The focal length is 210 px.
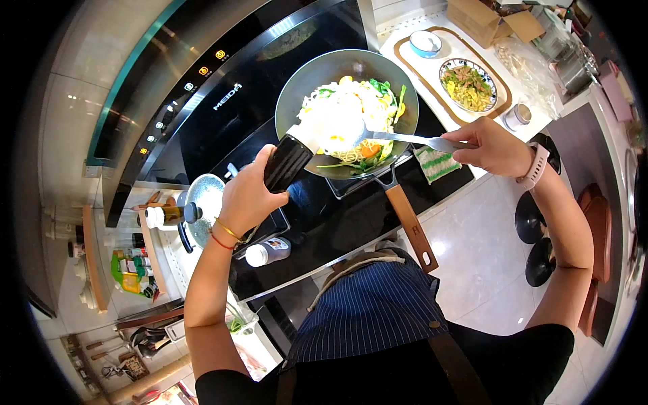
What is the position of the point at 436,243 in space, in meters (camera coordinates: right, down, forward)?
(0.671, 0.272, 1.191)

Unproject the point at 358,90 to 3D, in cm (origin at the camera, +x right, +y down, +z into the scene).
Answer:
(6.6, -27.1, 45.9)

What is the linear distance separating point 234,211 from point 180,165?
2.340 feet

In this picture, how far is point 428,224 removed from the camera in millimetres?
1199

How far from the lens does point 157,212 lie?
567mm

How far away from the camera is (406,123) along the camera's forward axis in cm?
41.5

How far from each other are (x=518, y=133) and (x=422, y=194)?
17.43 inches

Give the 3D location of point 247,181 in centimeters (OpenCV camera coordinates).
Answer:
(-12.0, -2.8, 27.8)

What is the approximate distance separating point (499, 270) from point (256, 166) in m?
1.525

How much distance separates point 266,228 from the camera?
59.0cm

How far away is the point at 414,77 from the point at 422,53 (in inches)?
3.80

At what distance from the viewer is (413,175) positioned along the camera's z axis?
75.5 cm

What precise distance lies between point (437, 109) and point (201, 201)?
2.288 feet

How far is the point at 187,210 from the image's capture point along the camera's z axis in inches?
16.65

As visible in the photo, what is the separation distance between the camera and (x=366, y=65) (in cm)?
43.6

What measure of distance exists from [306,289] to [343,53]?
1301 mm

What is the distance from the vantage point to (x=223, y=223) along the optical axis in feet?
0.842

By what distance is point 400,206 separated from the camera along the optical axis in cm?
36.8
